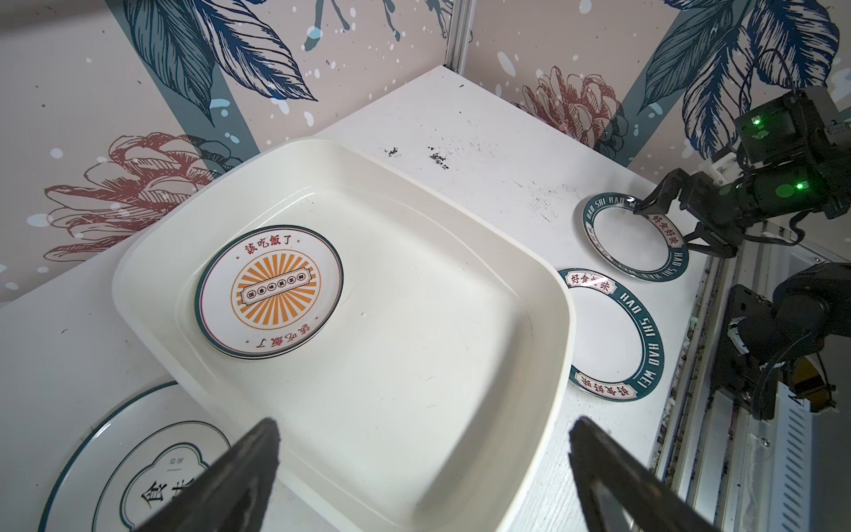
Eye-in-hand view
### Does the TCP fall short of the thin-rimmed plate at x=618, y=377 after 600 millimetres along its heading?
No

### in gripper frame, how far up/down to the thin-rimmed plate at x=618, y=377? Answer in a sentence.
Go 220 millimetres down.

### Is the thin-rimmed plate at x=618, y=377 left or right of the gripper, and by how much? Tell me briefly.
Maybe 262 millimetres to the right.

